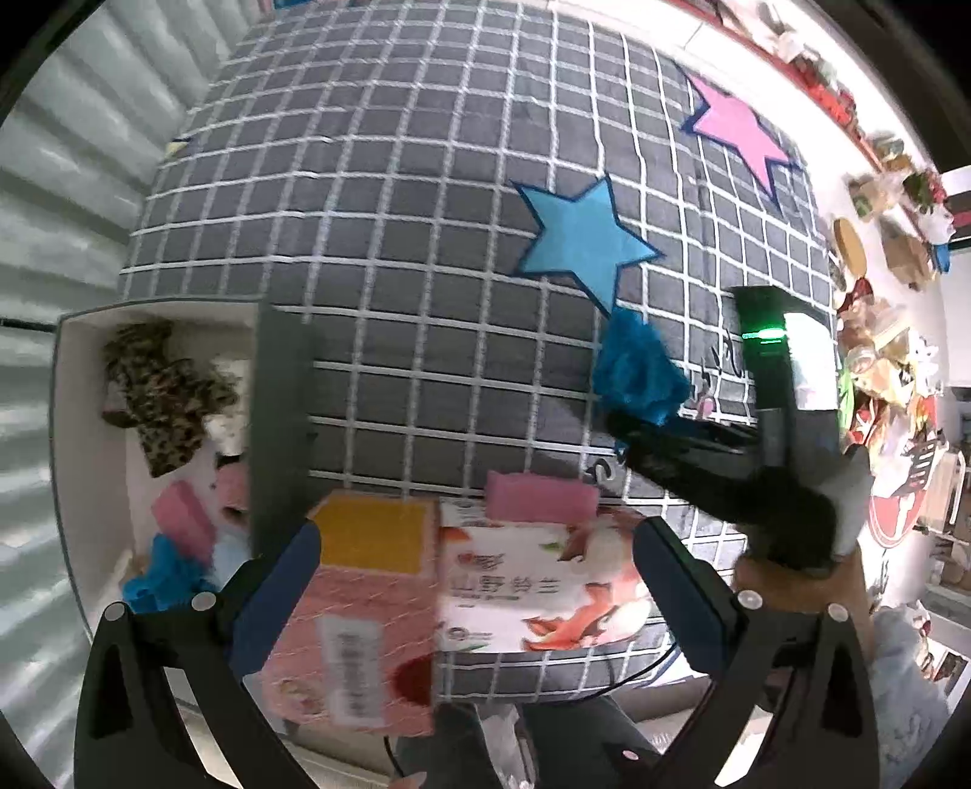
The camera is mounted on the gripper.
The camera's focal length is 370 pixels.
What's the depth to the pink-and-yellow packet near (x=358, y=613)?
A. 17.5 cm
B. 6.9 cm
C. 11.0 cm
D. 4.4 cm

C

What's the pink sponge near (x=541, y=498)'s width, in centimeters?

2.9 cm

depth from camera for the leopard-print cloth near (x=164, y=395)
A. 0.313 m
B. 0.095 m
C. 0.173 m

C

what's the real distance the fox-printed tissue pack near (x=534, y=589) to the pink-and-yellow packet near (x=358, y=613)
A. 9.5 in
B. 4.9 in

B

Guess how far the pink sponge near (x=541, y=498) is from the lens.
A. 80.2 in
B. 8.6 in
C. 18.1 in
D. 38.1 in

B

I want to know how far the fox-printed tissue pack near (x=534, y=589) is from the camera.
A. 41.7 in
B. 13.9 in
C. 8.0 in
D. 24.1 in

C

